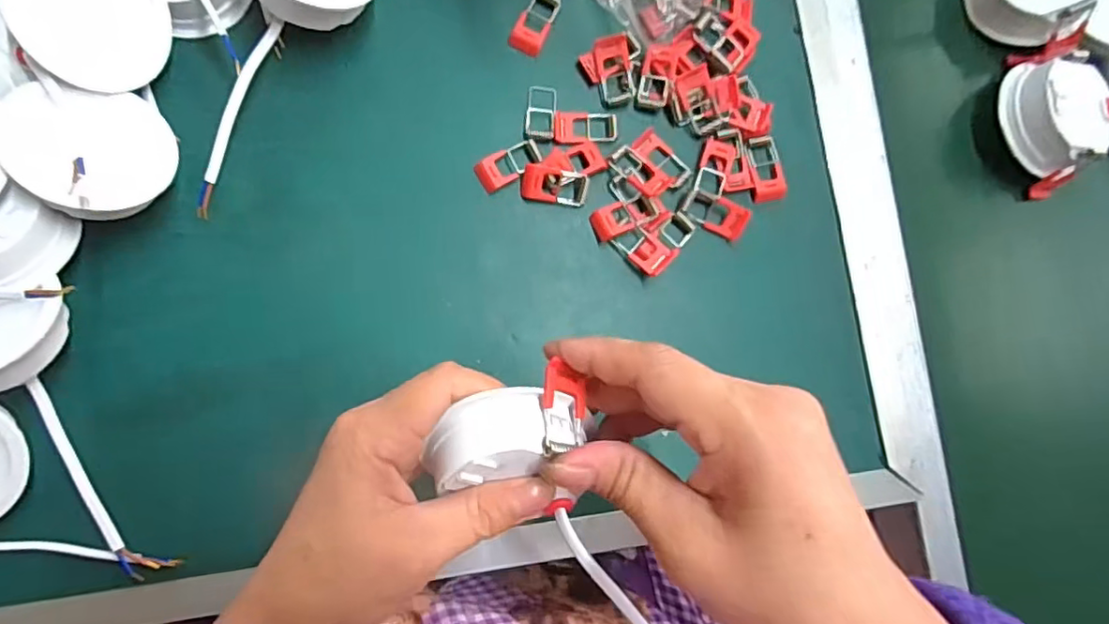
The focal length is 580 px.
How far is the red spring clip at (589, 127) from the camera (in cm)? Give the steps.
Edges: (552, 126), (617, 129)
True size ≈ 3.7 cm
Size in the image = sqrt((617 - 552)^2 + (129 - 126)^2) = 65 px
Depth = focal length * true size / size in the image = 580 * 3.7 / 65 = 33.0 cm
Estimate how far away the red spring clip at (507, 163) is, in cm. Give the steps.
Edges: (476, 178), (539, 147)
True size ≈ 3.9 cm
Size in the image = sqrt((539 - 476)^2 + (178 - 147)^2) = 70 px
Depth = focal length * true size / size in the image = 580 * 3.9 / 70 = 32.3 cm
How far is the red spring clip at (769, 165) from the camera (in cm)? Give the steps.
Edges: (762, 137), (769, 202)
True size ≈ 3.8 cm
Size in the image = sqrt((769 - 762)^2 + (202 - 137)^2) = 65 px
Depth = focal length * true size / size in the image = 580 * 3.8 / 65 = 33.9 cm
